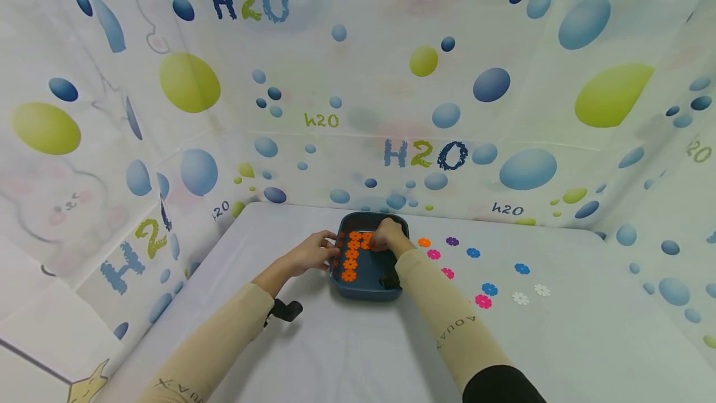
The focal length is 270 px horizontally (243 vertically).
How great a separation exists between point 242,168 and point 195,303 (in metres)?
0.381

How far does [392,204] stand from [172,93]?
581mm

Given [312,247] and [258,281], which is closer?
[258,281]

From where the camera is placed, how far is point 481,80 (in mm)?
525

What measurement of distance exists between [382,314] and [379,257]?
16.4cm

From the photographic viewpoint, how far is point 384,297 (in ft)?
1.809

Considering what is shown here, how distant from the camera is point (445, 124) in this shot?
59.2 cm

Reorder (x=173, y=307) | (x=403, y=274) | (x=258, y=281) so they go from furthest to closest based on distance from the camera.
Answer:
(x=173, y=307) → (x=403, y=274) → (x=258, y=281)

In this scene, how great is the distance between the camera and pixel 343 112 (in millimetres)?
594

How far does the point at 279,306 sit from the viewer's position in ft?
1.462

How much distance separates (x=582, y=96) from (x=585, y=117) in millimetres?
50

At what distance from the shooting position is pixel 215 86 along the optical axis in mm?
594

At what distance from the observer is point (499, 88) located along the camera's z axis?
1.744 ft

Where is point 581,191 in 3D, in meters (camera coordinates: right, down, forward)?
(0.542, -0.025, 0.673)

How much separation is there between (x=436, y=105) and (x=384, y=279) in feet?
1.356

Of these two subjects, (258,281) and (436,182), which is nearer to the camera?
(258,281)

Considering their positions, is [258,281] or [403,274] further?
[403,274]

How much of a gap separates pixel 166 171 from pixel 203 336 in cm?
38.0

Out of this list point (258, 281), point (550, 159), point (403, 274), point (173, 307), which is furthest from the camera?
point (550, 159)

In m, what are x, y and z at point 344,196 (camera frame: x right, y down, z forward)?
(-0.062, -0.012, 0.766)

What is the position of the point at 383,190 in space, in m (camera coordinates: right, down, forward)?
(0.050, -0.031, 0.741)

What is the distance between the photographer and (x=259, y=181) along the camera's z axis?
2.484 ft

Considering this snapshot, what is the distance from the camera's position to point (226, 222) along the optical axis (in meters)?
0.752
